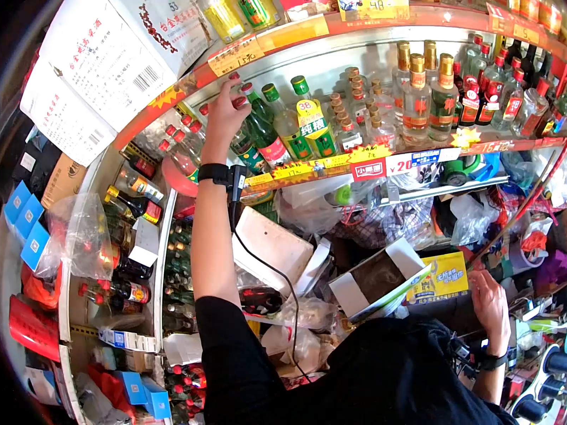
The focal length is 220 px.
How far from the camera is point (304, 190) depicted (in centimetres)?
73.6

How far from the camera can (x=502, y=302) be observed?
0.238 metres

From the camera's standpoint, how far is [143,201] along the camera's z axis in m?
0.771

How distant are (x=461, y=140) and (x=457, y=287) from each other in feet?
3.395

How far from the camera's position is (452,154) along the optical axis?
1.506ft

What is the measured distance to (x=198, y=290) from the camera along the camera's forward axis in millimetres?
315

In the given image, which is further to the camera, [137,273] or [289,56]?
[137,273]

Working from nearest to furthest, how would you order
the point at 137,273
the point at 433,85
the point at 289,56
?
the point at 433,85
the point at 289,56
the point at 137,273

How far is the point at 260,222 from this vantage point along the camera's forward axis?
2.759 ft

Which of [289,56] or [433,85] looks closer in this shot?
[433,85]

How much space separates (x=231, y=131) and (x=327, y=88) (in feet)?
1.594

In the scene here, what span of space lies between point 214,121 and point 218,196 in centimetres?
14.2

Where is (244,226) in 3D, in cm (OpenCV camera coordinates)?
(-15.7, 5.7, 86.9)

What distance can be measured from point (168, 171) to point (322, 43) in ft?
2.663

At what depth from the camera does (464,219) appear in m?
0.725

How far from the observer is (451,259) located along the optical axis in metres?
1.041

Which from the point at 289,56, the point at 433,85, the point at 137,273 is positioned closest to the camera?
the point at 433,85

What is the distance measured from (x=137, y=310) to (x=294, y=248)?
70.1cm

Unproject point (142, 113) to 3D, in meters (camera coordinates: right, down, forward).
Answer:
(-0.326, -0.220, 0.379)

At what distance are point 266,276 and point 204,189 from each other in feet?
1.995

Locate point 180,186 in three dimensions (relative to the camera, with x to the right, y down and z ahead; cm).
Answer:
(-46.6, -11.7, 90.2)

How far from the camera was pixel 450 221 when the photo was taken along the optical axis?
856mm
